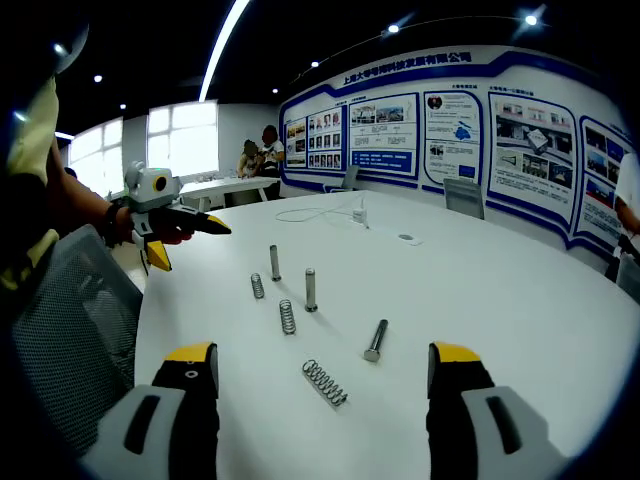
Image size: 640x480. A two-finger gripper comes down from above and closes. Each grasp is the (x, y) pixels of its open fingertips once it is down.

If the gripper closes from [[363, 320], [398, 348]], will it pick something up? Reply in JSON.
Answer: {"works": true}

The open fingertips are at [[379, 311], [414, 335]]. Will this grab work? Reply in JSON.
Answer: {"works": false, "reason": "misses"}

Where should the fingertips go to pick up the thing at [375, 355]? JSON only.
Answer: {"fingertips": [[364, 337], [391, 343]]}

